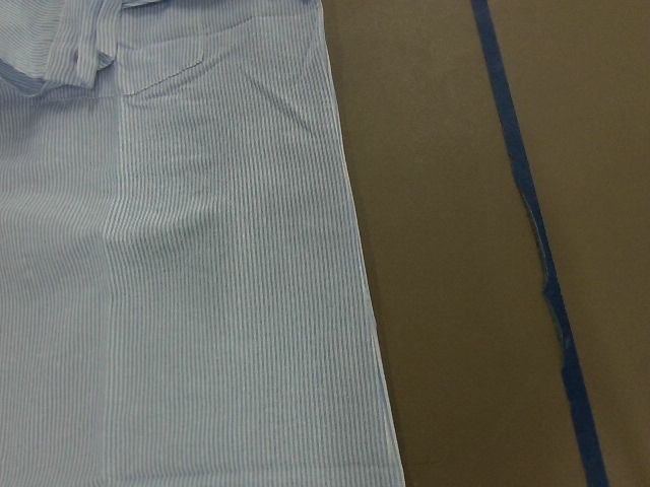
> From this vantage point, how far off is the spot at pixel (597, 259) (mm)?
248mm
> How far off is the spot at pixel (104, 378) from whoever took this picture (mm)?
269mm
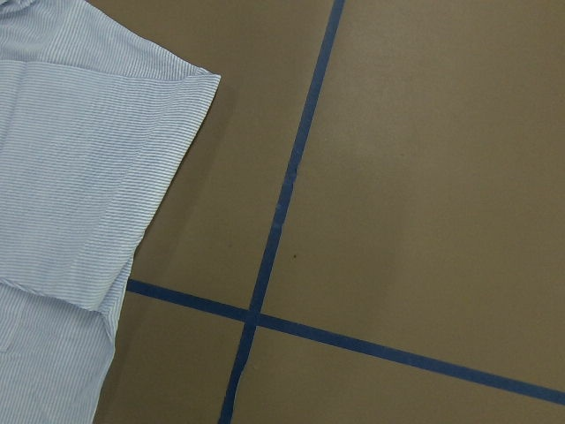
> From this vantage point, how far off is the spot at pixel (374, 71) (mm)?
373mm
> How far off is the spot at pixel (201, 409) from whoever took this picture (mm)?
320mm
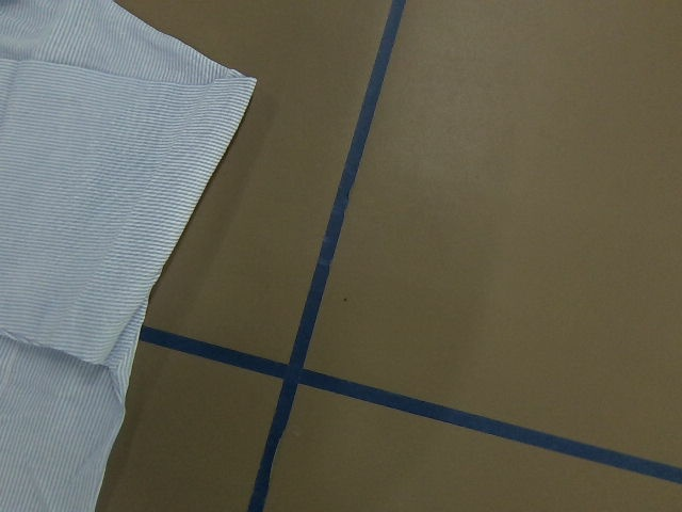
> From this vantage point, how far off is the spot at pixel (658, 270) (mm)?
349mm
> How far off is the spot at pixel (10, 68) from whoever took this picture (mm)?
360mm
